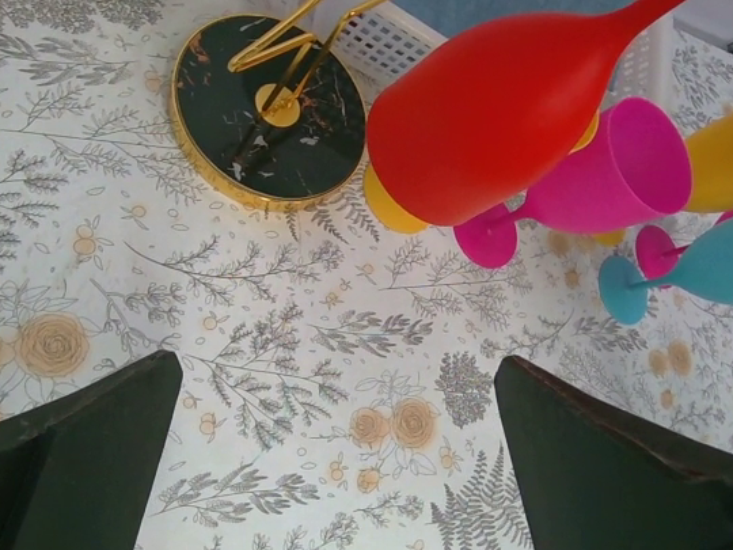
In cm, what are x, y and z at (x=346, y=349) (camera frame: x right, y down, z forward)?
(-1.5, 5.7, 40.1)

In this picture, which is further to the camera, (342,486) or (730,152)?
(730,152)

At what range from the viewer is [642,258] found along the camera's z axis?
0.60 m

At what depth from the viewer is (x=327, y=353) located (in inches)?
15.47

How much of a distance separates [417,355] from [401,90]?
0.23m

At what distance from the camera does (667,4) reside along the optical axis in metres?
0.18

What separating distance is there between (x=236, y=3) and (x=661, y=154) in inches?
13.57

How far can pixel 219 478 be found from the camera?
0.34 meters

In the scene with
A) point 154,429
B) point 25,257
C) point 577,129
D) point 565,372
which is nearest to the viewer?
point 154,429

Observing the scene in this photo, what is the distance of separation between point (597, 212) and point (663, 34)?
0.905 ft

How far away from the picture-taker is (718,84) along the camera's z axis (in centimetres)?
78.2

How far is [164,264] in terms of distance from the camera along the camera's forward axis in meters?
0.35

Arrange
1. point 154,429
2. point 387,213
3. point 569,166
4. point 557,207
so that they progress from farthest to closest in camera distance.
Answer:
point 387,213
point 557,207
point 569,166
point 154,429

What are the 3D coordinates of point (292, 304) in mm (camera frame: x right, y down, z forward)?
(-55, 22, 389)

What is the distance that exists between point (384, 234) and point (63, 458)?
0.37 meters

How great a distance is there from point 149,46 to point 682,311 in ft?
1.99

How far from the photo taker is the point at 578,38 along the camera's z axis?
0.669 feet

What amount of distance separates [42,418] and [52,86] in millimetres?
332

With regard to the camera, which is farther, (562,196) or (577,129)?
(562,196)

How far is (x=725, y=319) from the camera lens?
0.65 m

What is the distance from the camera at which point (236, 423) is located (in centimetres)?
34.9

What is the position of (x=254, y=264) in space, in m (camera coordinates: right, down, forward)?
(-0.082, -0.008, 0.382)

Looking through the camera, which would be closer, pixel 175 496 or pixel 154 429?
pixel 154 429
